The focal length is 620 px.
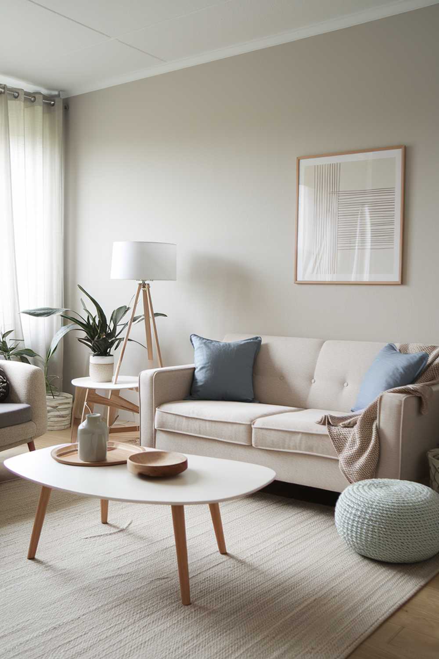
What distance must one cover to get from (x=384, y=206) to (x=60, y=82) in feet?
9.52

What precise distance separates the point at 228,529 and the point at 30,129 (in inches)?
144

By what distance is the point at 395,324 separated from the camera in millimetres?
3629

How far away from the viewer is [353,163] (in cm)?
375

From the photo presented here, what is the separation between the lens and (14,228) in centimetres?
488

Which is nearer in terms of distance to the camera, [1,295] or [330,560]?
[330,560]

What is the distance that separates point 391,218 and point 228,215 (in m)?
1.19

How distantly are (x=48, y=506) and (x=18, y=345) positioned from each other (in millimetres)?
2136

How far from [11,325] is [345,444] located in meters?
3.06

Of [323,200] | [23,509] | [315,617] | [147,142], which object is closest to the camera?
[315,617]

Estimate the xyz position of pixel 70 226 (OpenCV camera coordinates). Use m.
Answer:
(-1.25, -0.87, 5.24)

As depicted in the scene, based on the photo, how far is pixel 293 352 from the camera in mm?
3754

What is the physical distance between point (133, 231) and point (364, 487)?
297 centimetres

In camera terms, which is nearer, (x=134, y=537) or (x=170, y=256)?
(x=134, y=537)

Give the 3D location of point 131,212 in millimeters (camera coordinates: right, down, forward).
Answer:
(-687, -909, 4855)

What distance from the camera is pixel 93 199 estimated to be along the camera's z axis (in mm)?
5086

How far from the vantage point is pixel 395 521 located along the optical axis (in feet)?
7.82

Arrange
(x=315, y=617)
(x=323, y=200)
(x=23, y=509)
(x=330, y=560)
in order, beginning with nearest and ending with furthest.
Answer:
(x=315, y=617), (x=330, y=560), (x=23, y=509), (x=323, y=200)

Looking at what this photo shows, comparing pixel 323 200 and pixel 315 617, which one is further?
pixel 323 200

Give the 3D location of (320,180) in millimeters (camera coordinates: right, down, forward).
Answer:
(629, -927, 3883)

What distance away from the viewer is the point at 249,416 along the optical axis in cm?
323

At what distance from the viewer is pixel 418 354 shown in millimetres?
3090

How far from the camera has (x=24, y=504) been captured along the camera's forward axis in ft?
10.1
